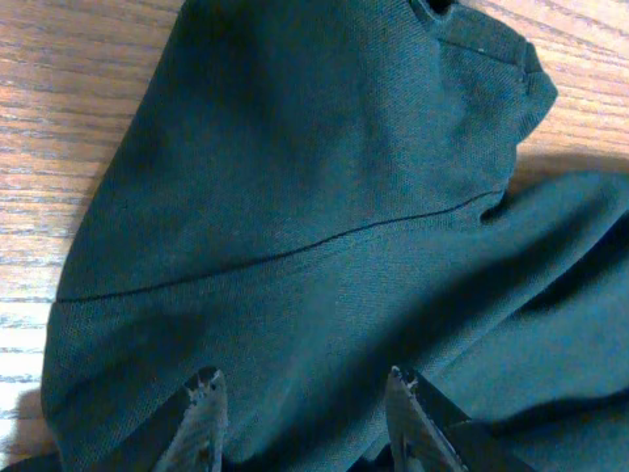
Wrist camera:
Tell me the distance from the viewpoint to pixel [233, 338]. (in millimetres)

156

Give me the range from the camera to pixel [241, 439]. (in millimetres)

161

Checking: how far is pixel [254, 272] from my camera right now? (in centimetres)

15.7

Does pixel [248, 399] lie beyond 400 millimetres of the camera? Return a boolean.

False

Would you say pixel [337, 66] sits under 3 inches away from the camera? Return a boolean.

False

